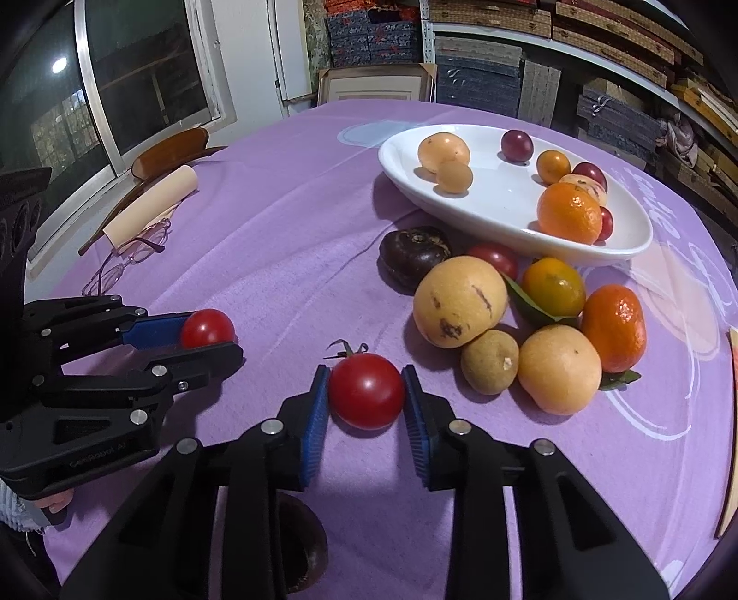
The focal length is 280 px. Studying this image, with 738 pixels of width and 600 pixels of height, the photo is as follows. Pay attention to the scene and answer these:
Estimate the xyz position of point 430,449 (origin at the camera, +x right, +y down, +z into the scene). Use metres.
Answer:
(0.019, 0.042, 0.073)

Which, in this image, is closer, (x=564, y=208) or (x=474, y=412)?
(x=474, y=412)

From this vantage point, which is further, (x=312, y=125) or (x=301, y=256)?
(x=312, y=125)

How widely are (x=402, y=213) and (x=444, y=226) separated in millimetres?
41

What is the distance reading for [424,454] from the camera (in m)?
0.073

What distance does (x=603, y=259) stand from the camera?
0.391 ft

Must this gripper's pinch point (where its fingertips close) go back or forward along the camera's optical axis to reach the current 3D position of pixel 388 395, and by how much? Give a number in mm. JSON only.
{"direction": "back", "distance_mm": 27}

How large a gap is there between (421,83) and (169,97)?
1314 millimetres

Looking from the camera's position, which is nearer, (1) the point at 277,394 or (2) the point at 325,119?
(1) the point at 277,394

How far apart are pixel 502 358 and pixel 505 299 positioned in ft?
0.087

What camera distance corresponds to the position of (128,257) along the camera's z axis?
0.235 m

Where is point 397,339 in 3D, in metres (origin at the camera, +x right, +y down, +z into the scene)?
(0.017, 0.019, 0.145)

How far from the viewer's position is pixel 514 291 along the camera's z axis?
0.386 feet

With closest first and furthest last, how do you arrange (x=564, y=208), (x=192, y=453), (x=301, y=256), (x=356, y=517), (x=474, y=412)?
(x=192, y=453) < (x=356, y=517) < (x=474, y=412) < (x=564, y=208) < (x=301, y=256)

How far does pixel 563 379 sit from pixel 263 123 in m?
1.559

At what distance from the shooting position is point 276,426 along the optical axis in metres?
0.076

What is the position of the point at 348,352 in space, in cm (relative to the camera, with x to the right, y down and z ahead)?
(-0.8, 2.5, 14.3)

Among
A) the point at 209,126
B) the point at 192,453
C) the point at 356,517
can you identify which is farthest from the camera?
the point at 209,126

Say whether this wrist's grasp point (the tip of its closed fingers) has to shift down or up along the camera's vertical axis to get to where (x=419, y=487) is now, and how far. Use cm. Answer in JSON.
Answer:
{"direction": "down", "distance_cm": 3.9}

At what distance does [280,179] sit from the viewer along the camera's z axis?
0.291m

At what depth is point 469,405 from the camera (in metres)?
0.119

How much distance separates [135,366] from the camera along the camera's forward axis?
0.476 feet

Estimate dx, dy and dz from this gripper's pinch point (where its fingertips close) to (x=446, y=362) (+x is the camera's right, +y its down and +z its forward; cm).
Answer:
(4.0, -0.7, 0.5)

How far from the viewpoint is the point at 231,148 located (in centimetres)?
43.1

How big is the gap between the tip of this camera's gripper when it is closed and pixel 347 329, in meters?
0.034

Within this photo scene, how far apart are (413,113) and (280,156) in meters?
0.297

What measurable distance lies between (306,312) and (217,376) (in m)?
0.064
